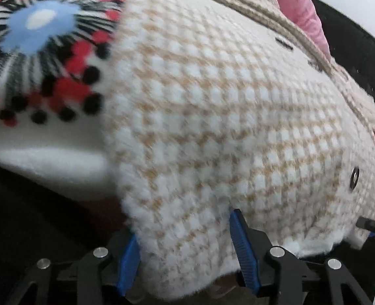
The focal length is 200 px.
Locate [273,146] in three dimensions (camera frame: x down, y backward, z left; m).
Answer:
(-0.005, -0.120, -0.055)

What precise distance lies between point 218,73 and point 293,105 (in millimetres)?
64

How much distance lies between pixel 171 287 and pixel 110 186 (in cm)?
6.6

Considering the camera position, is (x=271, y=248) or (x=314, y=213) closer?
(x=271, y=248)

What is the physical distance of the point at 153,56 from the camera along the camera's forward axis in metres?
0.087

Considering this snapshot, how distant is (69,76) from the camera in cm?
7.7

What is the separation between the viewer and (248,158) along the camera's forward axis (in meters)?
0.114

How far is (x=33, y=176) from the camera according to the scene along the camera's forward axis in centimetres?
7.6

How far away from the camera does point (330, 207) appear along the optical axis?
13.7cm

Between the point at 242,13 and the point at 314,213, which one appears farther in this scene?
the point at 242,13

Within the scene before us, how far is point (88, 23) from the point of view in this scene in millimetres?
79

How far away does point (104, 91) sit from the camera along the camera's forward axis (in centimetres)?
8.5

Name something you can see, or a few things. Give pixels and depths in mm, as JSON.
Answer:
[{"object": "fluffy white-and-tan checked coat", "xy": [221, 104], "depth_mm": 99}]

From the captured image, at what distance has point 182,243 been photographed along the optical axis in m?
0.096

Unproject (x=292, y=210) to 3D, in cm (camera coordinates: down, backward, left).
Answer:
(4.1, -12.7, -7.5)

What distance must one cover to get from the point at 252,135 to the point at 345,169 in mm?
111

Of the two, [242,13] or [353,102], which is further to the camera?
[353,102]

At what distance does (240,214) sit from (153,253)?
5.1cm
